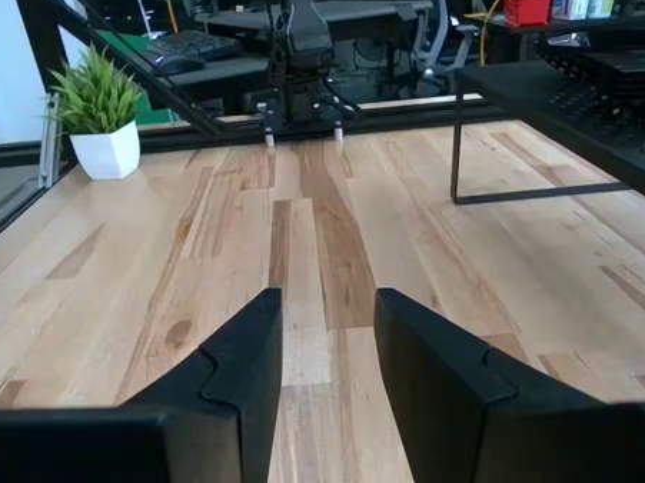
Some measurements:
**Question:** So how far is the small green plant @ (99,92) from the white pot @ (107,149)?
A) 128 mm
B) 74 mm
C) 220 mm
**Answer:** B)

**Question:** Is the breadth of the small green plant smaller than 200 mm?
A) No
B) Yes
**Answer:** B)

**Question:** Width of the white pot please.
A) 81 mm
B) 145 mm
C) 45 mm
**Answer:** A)

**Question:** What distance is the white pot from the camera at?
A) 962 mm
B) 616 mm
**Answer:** B)

